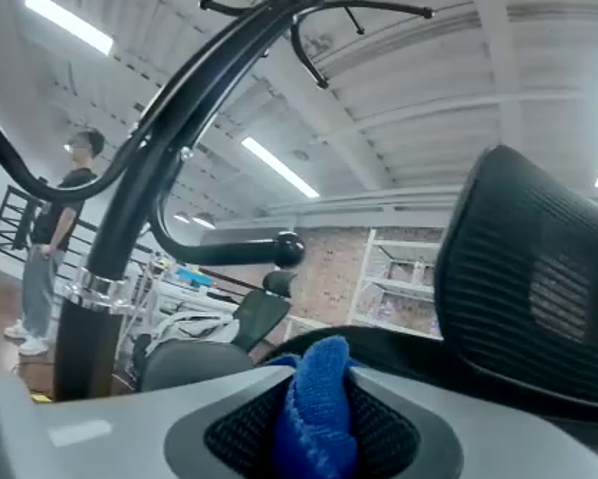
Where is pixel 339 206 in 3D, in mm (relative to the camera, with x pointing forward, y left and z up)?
(3573, -676, 559)

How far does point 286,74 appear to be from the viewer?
1.638 m

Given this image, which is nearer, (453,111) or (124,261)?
(124,261)

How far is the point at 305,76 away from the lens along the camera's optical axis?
176.3 cm

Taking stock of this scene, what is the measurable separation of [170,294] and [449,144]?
295.2cm

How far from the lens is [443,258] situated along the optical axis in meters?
0.078

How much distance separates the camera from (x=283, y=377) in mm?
82

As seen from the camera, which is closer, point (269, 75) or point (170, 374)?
point (170, 374)

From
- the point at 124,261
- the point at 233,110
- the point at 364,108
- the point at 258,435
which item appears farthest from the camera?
the point at 233,110

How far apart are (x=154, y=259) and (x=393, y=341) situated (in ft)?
10.033

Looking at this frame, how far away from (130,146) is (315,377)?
194 mm

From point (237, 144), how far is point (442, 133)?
9.622ft

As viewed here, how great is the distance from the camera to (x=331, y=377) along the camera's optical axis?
3.15 inches

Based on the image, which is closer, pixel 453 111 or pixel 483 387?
pixel 483 387

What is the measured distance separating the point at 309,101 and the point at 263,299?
174.6 cm

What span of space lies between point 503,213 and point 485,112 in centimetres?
234.7

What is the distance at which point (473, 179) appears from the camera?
0.264 feet

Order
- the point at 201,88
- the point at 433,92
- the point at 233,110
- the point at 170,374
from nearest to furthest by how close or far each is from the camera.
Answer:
1. the point at 201,88
2. the point at 170,374
3. the point at 433,92
4. the point at 233,110

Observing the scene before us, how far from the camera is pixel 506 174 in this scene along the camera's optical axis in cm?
7.9

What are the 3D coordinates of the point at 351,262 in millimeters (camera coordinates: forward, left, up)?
(3219, -796, -345)

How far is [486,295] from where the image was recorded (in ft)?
0.231

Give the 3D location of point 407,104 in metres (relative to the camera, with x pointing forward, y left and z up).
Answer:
(1.776, -1.003, 1.318)

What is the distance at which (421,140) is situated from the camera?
2081 mm
